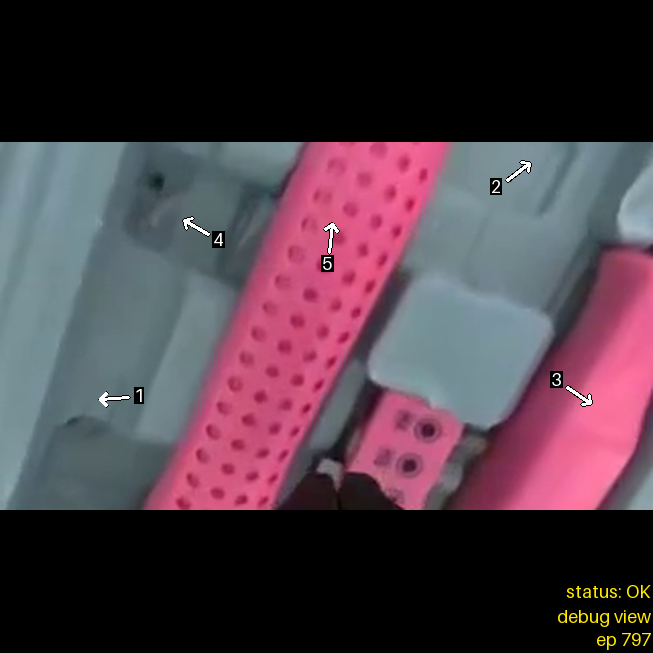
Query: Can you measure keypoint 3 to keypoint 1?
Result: 8.9cm
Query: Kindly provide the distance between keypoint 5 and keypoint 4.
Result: 2.6cm
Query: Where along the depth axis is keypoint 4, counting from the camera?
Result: 11.2cm
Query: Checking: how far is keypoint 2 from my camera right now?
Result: 12.4cm
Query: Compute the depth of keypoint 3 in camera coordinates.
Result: 12.3cm
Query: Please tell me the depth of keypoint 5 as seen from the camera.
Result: 10.6cm
